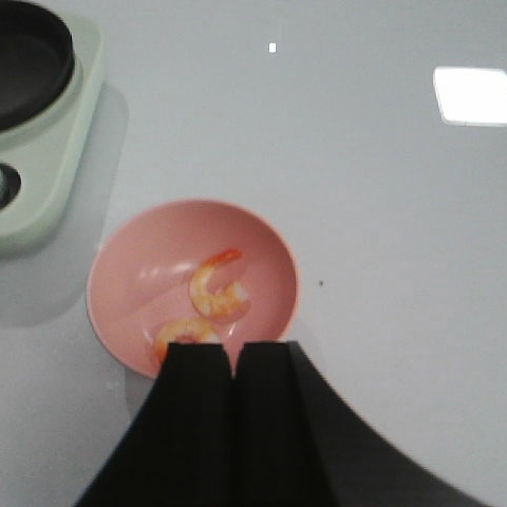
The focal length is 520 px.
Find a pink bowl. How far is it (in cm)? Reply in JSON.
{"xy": [137, 265], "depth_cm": 36.8}
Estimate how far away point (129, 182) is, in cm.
44.7
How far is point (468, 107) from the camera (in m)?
0.498
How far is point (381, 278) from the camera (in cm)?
39.5
